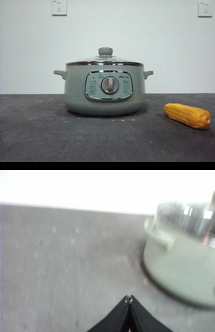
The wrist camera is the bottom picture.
Input: Should the hand be moved left or right to match up with the pot seen at (x=197, y=269)?
Output: right
Input: Is the pot seen at (x=197, y=269) still farther away than 39 cm along the line the tool tip is pointing?
Output: no
